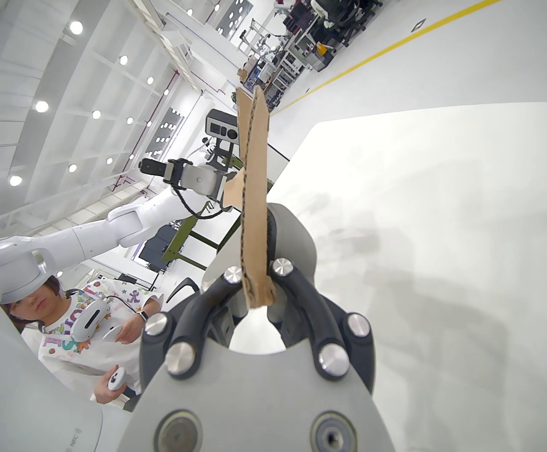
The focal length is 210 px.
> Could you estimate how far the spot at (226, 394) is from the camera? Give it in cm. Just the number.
4.9
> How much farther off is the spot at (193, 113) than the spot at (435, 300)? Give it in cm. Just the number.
565.4
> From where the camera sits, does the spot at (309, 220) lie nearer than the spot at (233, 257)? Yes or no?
No
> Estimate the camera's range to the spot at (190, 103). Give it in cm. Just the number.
588.8
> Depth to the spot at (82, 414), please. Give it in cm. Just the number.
30.2
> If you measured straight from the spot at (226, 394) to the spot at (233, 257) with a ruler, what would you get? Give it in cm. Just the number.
5.7
